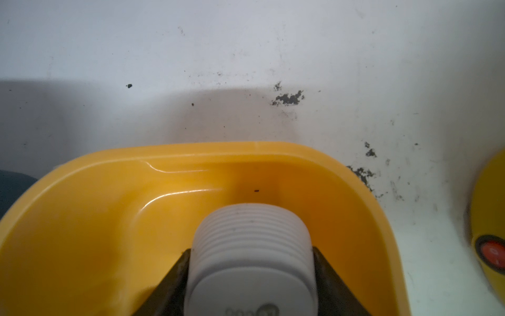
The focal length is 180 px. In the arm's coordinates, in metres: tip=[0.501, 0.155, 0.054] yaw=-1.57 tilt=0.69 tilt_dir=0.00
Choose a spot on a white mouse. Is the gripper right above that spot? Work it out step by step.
White mouse: pixel (251, 240)
Going straight down, the gripper lands at: (251, 256)
Error right in the image ≈ -0.001 m
Error up in the image ≈ 0.013 m
Image right, in the arm's axes = (cos(yaw), sin(yaw)) = (cos(-1.57), sin(-1.57)) = (0.001, -1.000)
Image up, in the arm's axes = (-sin(yaw), cos(yaw)) = (1.000, 0.001)
Move = error right × image right + error up × image up = -0.001 × (0.001, -1.000) + 0.013 × (1.000, 0.001) = (0.013, 0.001) m
Goal = tip + move = (0.501, 0.155) + (0.013, 0.001) = (0.514, 0.156) m
Length of the move = √(0.013² + 0.001²) = 0.013 m
Lined up (within 0.02 m)? 0.013 < 0.02, so yes
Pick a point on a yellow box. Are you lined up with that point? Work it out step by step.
Yellow box: pixel (164, 153)
Going straight down, the gripper lands at: (251, 256)
Error right in the image ≈ -0.039 m
Error up in the image ≈ 0.046 m
Image right, in the arm's axes = (cos(yaw), sin(yaw)) = (cos(-1.57), sin(-1.57)) = (0.001, -1.000)
Image up, in the arm's axes = (-sin(yaw), cos(yaw)) = (1.000, 0.001)
Move = error right × image right + error up × image up = -0.039 × (0.001, -1.000) + 0.046 × (1.000, 0.001) = (0.046, 0.039) m
Goal = tip + move = (0.501, 0.155) + (0.046, 0.039) = (0.547, 0.194) m
Length of the move = √(0.046² + 0.039²) = 0.060 m
Lined up (within 0.02 m)? 0.060 ≥ 0.02, so no
